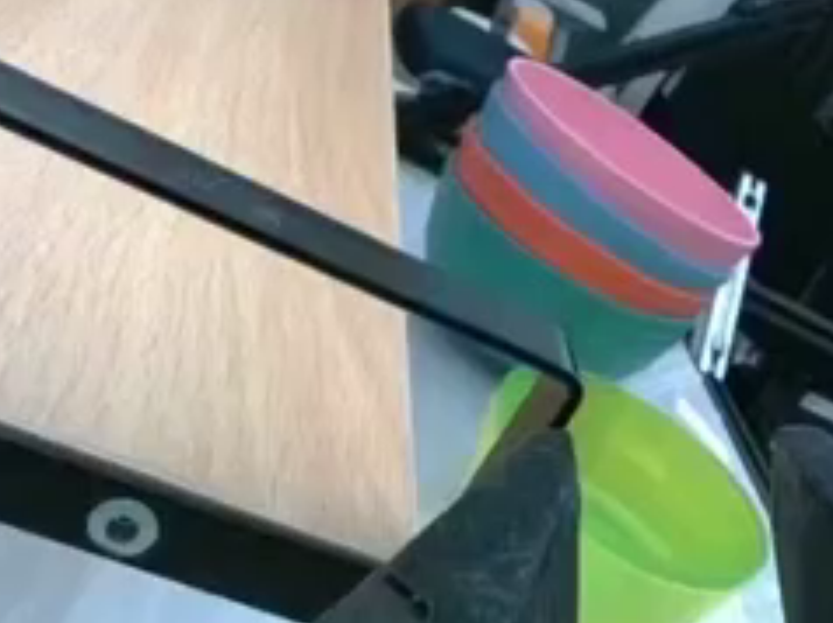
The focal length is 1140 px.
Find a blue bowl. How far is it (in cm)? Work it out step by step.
Location: (565, 197)
Endpoints: (480, 120), (707, 290)
Size in pixels = sqrt((707 - 480)^2 + (290 - 120)^2) = 284 px
True size ≈ 13.4 cm
Depth = focal length * true size / size in pixels = 1140 * 13.4 / 284 = 53.8 cm
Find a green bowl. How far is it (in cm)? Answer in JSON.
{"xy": [673, 523], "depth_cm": 48.9}
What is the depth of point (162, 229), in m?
0.175
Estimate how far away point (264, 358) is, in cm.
16.1
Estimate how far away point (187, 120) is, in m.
0.209
